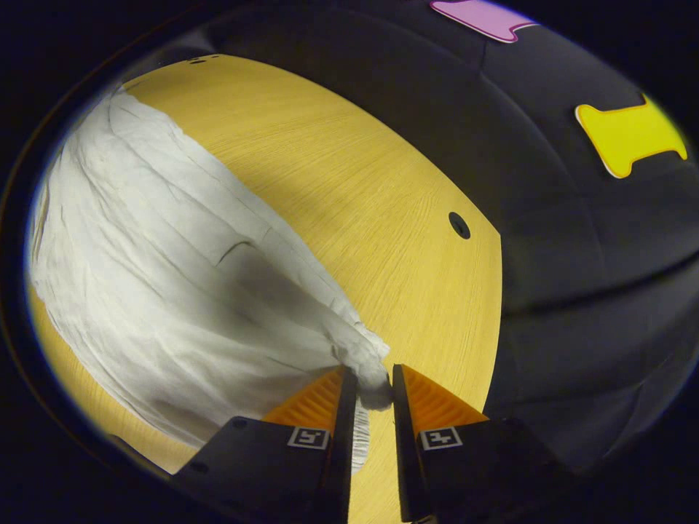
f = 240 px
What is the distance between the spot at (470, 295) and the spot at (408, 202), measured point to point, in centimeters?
About 15.3 centimeters
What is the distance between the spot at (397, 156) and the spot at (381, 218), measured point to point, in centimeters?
About 16.9 centimeters
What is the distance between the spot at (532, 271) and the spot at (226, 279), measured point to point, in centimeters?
About 58.6 centimeters
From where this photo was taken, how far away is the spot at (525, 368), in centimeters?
About 35.2 centimeters
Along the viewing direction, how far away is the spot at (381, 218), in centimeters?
About 23.7 centimeters
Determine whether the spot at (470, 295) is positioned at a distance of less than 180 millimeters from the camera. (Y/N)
N
